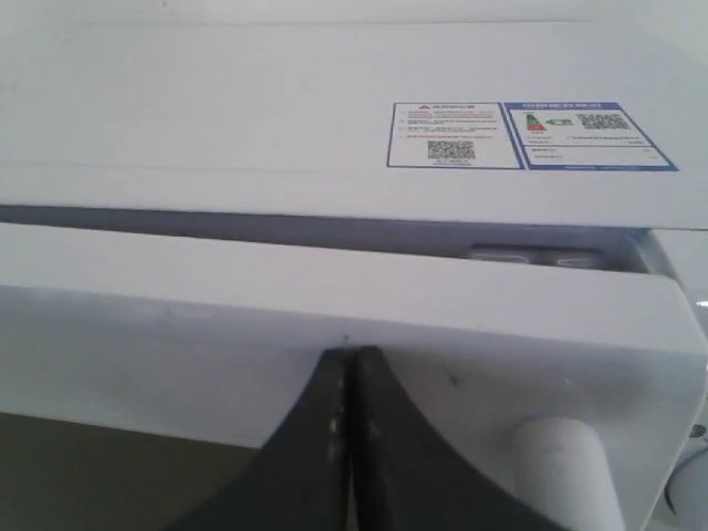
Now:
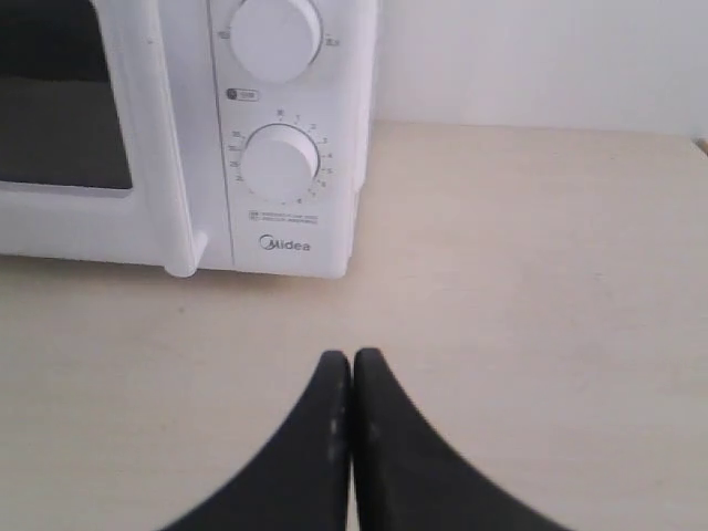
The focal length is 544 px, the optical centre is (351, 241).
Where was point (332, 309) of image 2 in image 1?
out of view
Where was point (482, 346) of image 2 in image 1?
out of view
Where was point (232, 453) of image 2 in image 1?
out of view
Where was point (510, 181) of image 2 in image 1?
out of view
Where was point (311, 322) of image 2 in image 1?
out of view
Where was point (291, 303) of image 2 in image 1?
out of view
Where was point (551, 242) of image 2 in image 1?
out of view
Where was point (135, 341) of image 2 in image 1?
out of view
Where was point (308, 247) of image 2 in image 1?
out of view
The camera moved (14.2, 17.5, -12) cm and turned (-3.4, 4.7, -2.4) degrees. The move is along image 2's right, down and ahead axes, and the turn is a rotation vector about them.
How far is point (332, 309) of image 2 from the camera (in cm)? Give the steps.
Same point in image 1: out of view, so can't triangulate
Estimated depth ~ 39.9 cm
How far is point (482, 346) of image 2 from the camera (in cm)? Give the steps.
Same point in image 1: out of view, so can't triangulate
Estimated depth ~ 37.1 cm
